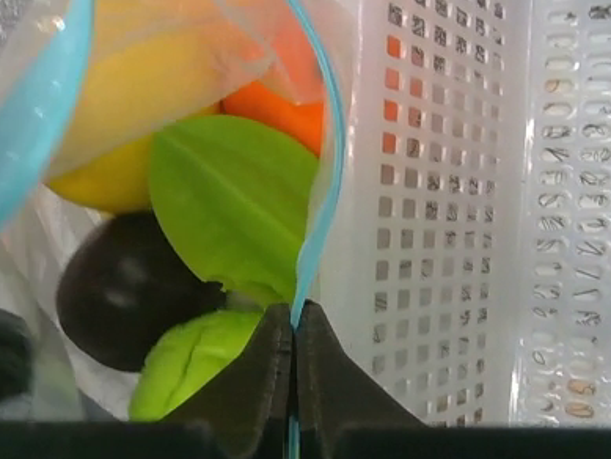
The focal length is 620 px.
### Camera-to-spot at pixel column 333, row 63 range (inches)? Digits only.
7.6

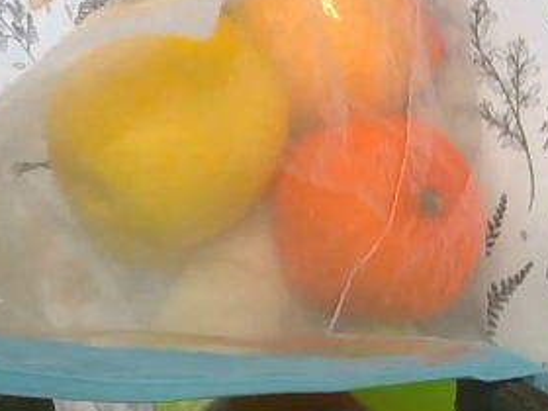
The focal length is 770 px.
### Camera-to-spot at pixel column 241, row 137 range (inches)? Digits only.
10.2

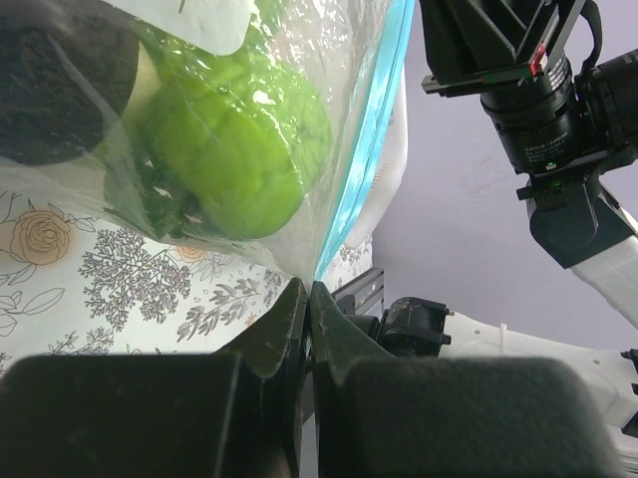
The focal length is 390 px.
### Camera-to-spot at pixel column 337, row 284 range (inches)? Digits only.
22.3

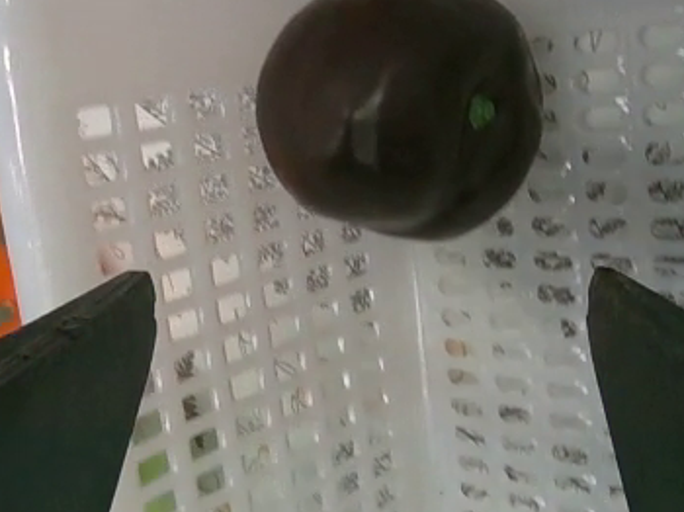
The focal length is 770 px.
### Camera-to-spot at pixel column 434, row 215 range (inches)? Digits only.
6.7

